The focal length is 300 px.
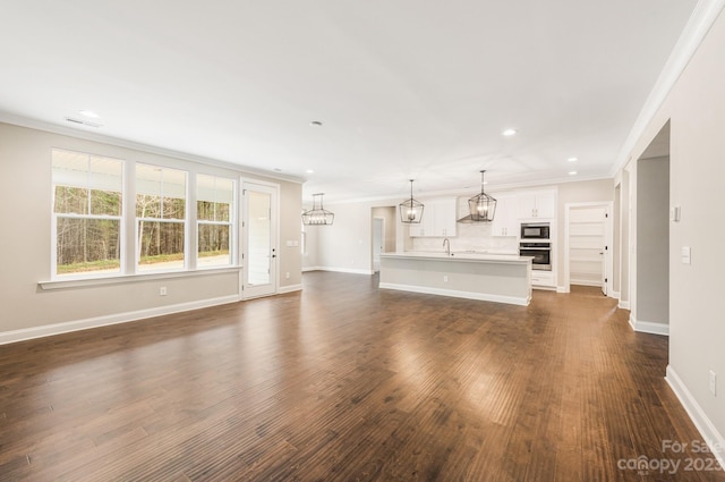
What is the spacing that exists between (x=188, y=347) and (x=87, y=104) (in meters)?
2.93

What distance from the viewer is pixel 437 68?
257cm

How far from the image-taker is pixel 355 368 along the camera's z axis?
2.97 m

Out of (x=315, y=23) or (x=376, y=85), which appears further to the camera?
(x=376, y=85)

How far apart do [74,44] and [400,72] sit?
2.53m

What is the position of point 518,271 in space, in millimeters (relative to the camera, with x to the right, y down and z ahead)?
(3012, 591, 5820)

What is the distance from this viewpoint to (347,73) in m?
2.64

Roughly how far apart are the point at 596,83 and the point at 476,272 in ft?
13.5

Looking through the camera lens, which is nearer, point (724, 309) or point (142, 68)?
point (724, 309)

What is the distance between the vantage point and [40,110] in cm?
346

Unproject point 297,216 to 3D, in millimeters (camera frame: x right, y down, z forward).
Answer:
(-1593, -610, 7363)

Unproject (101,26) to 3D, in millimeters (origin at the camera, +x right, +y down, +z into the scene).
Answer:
(-1801, -1477, 2076)

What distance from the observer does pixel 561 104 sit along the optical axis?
3.25 m

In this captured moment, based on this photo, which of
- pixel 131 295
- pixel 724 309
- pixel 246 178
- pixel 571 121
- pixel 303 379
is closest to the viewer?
pixel 724 309

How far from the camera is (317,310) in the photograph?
17.7ft

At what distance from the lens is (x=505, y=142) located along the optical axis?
14.8 feet

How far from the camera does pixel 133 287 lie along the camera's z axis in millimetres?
4668

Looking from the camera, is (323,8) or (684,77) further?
(684,77)

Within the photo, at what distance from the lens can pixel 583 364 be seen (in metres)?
3.06

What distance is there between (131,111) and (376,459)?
167 inches

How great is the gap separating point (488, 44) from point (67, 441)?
12.9 ft

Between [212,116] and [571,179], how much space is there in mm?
7558

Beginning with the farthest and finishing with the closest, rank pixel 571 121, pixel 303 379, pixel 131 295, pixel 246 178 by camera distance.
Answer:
pixel 246 178
pixel 131 295
pixel 571 121
pixel 303 379
